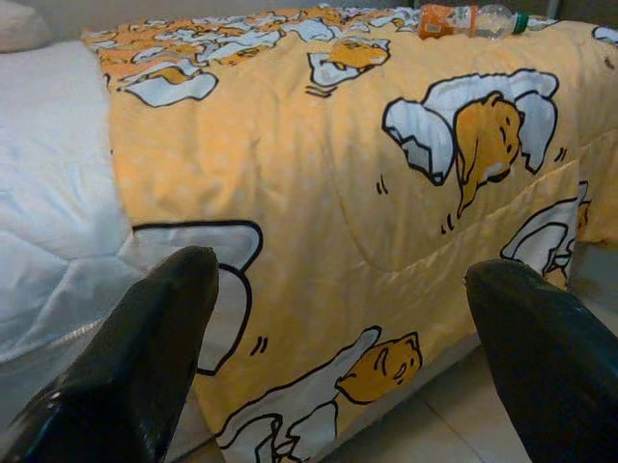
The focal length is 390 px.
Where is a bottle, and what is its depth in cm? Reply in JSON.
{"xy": [490, 21], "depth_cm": 68.1}
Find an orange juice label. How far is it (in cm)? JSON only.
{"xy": [440, 19], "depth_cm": 68.9}
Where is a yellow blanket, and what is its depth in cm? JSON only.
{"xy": [352, 159], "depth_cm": 43.4}
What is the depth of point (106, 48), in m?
0.893
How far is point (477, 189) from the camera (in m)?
0.536
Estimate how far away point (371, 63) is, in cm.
57.2
